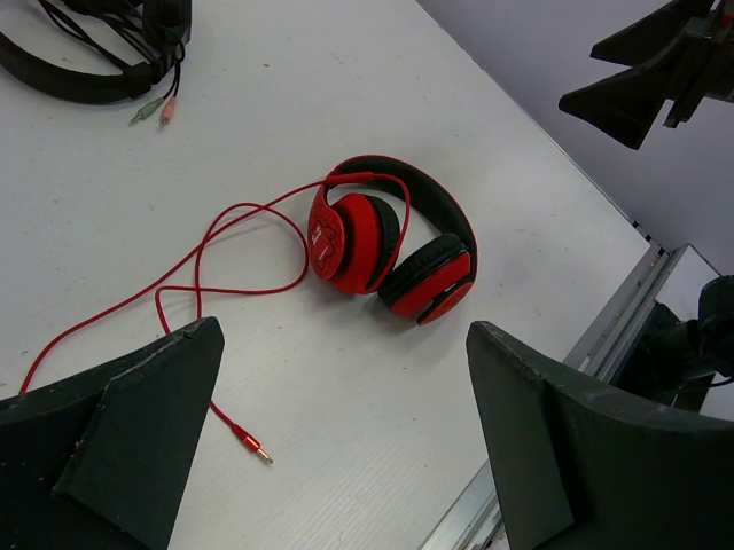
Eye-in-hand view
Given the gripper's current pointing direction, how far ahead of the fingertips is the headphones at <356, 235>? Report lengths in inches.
6.8 inches.
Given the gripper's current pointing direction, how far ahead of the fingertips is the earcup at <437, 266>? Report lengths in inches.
6.4 inches.
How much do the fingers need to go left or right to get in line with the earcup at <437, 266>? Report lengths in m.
Right: 0.069 metres.
